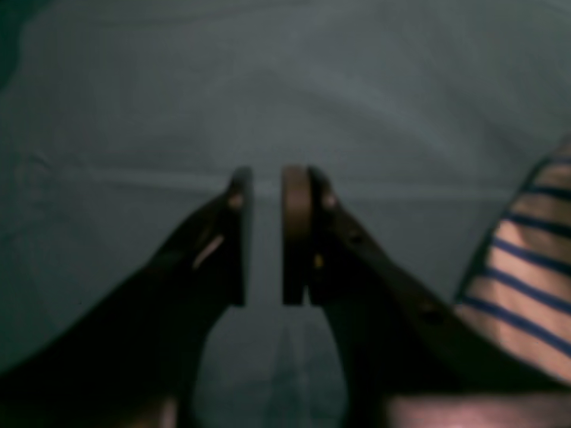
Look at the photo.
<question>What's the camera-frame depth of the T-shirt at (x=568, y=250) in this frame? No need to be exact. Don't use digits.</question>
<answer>one hundred fifty-two millimetres</answer>
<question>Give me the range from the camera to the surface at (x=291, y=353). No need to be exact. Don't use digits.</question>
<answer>one hundred eighty-three millimetres</answer>
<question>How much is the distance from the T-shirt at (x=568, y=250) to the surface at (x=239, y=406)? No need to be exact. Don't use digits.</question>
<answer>one hundred eighty-five millimetres</answer>
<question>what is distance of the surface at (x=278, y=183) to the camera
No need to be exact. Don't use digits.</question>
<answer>one hundred ninety-eight millimetres</answer>
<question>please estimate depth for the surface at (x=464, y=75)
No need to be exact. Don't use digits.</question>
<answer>one hundred ninety-eight millimetres</answer>
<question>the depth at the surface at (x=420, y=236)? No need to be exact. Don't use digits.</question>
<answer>one hundred eighty-six millimetres</answer>
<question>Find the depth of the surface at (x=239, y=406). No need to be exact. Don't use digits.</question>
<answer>one hundred eighty-one millimetres</answer>
